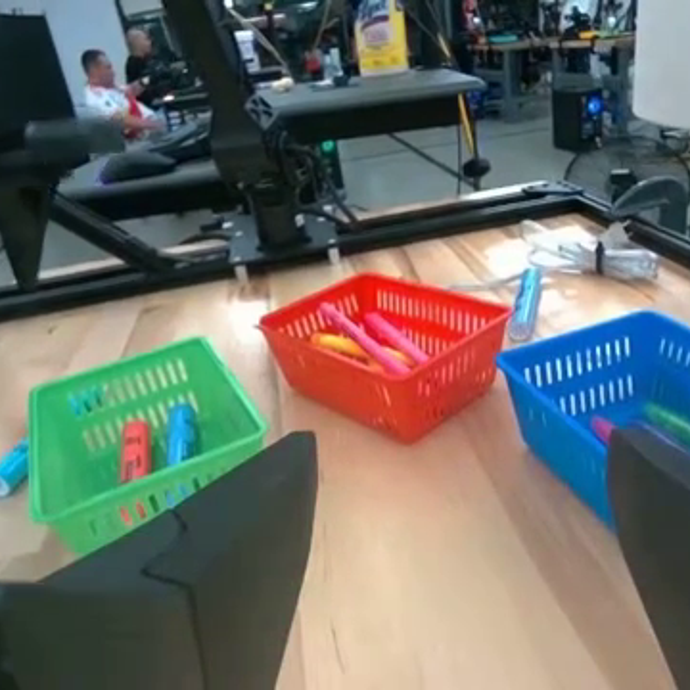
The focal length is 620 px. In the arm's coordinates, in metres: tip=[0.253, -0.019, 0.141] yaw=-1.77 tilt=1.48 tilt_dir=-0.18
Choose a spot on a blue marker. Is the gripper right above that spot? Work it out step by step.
Blue marker: at (4, 478)
Going straight down, the gripper lands: below the picture
Error right in the picture ≈ -0.284 m
Error up in the picture ≈ 0.222 m
Picture right, in the arm's axes = (cos(yaw), sin(yaw)) = (cos(-1.77), sin(-1.77)) = (-0.198, -0.980)
Picture up, in the arm's axes = (-sin(yaw), cos(yaw)) = (0.980, -0.198)
Move = error right * picture right + error up * picture up = -0.284 * (-0.198, -0.980) + 0.222 * (0.980, -0.198) = (0.274, 0.234) m
New position = tip + move = (0.253, -0.019) + (0.274, 0.234) = (0.527, 0.215) m
Distance to move = sqrt(0.274^2 + 0.234^2) = 0.360 m
Lined up (within 0.02 m)? 0.360 >= 0.02, so no
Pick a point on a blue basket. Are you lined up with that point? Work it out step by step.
Blue basket: at (631, 363)
Going straight down, the gripper lands: below the picture
Error right in the picture ≈ 0.115 m
Error up in the picture ≈ 0.255 m
Picture right, in the arm's axes = (cos(yaw), sin(yaw)) = (cos(-1.77), sin(-1.77)) = (-0.198, -0.980)
Picture up, in the arm's axes = (-sin(yaw), cos(yaw)) = (0.980, -0.198)
Move = error right * picture right + error up * picture up = 0.115 * (-0.198, -0.980) + 0.255 * (0.980, -0.198) = (0.227, -0.163) m
New position = tip + move = (0.253, -0.019) + (0.227, -0.163) = (0.480, -0.182) m
Distance to move = sqrt(0.227^2 + (-0.163)^2) = 0.279 m
Lined up (within 0.02 m)? 0.279 >= 0.02, so no
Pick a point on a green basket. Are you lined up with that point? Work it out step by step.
Green basket: at (81, 405)
Going straight down, the gripper lands: below the picture
Error right in the picture ≈ -0.240 m
Error up in the picture ≈ 0.257 m
Picture right, in the arm's axes = (cos(yaw), sin(yaw)) = (cos(-1.77), sin(-1.77)) = (-0.198, -0.980)
Picture up, in the arm's axes = (-sin(yaw), cos(yaw)) = (0.980, -0.198)
Move = error right * picture right + error up * picture up = -0.240 * (-0.198, -0.980) + 0.257 * (0.980, -0.198) = (0.299, 0.184) m
New position = tip + move = (0.253, -0.019) + (0.299, 0.184) = (0.552, 0.165) m
Distance to move = sqrt(0.299^2 + 0.184^2) = 0.351 m
Lined up (within 0.02 m)? 0.351 >= 0.02, so no
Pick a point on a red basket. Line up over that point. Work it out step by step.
Red basket: at (447, 322)
Going straight down, the gripper lands: below the picture
Error right in the picture ≈ 0.004 m
Error up in the picture ≈ 0.329 m
Picture right, in the arm's axes = (cos(yaw), sin(yaw)) = (cos(-1.77), sin(-1.77)) = (-0.198, -0.980)
Picture up, in the arm's axes = (-sin(yaw), cos(yaw)) = (0.980, -0.198)
Move = error right * picture right + error up * picture up = 0.004 * (-0.198, -0.980) + 0.329 * (0.980, -0.198) = (0.322, -0.069) m
New position = tip + move = (0.253, -0.019) + (0.322, -0.069) = (0.575, -0.088) m
Distance to move = sqrt(0.322^2 + (-0.069)^2) = 0.329 m
Lined up to begin with (within 0.02 m)? 0.329 >= 0.02, so no
